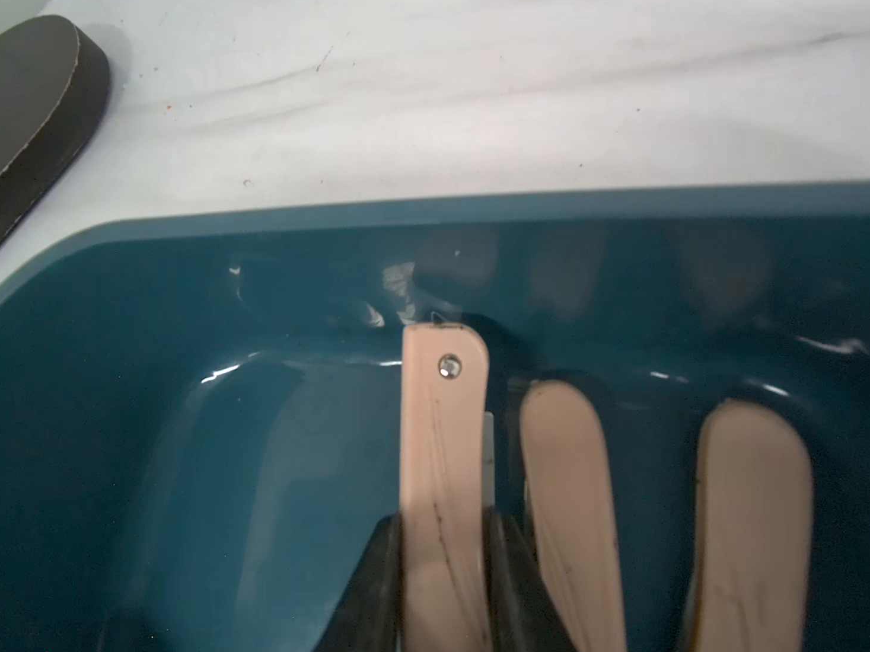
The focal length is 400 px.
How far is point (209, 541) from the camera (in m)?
0.129
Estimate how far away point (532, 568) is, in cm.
7.6
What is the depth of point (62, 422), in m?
0.116
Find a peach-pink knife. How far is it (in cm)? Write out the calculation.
Pixel: (440, 435)
Opposite edges: (399, 495), (482, 494)
Size in pixels = √((482 - 399)² + (495 - 494)²) = 83 px
Actual size ≈ 1.9 cm
Distance from the camera = focal length · actual size / size in pixels = 400 · 1.9 / 83 = 9.2 cm
